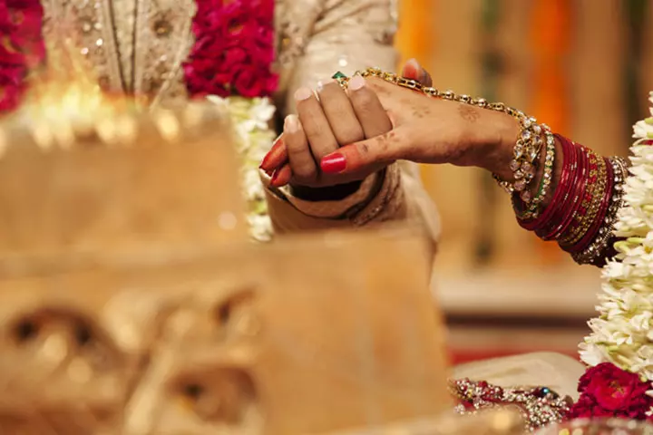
the red bangle at (600, 213) len (millimeters) = 63
the red bangle at (600, 213) depth (millimeters) = 897
